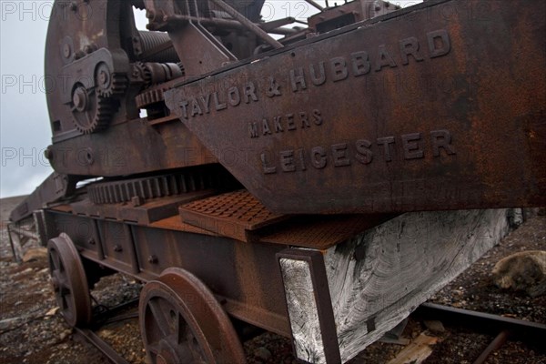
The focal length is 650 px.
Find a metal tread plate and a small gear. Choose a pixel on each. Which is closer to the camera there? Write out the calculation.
Metal tread plate: at (229, 215), depth ≈ 340.2 cm
Small gear: at (91, 110), depth ≈ 466.1 cm
Comparison: 340.2 < 466.1
Closer: metal tread plate
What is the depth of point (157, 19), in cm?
384.6
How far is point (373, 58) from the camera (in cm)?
265.9
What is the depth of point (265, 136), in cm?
304.4
